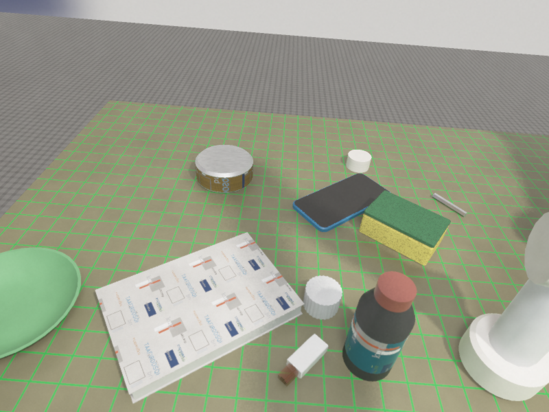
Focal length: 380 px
Query: What distance separates the phone @ (338, 202) from the cap @ (322, 297)? Tell me briefly.
Result: The straight-line distance between the phone @ (338, 202) and the cap @ (322, 297) is 0.183 meters.
Query: The plug @ (302, 360) is how far from the camera? Tell me briefly.
Result: Along the camera's viewing axis, the plug @ (302, 360) is 0.344 meters out.
Query: I'm wondering how far the plug @ (302, 360) is from the surface at (323, 284). Tell me briefly.
Result: The estimated distance from the plug @ (302, 360) to the surface at (323, 284) is 0.082 meters.
Query: What's the distance to the cap @ (322, 297) from the camera position? Tell me briefly.
Result: The depth of the cap @ (322, 297) is 0.383 meters.
